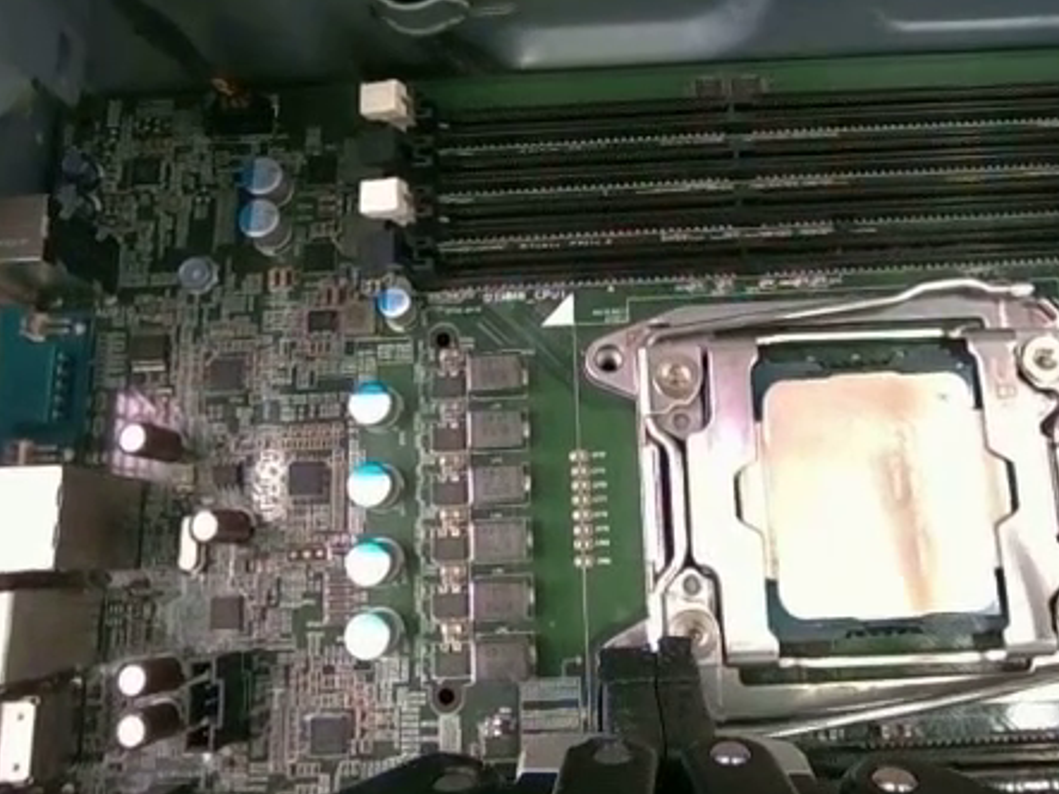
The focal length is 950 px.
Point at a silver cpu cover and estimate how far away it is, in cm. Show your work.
Location: (854, 493)
Opposite edges: (849, 299), (905, 711)
Size in pixels = √((905 - 849)² + (711 - 299)²) = 416 px
True size ≈ 7.5 cm
Distance = focal length · true size / size in pixels = 950 · 7.5 / 416 = 17.1 cm
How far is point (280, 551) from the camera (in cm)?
17.7
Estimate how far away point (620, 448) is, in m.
0.180
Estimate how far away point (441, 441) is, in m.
0.180
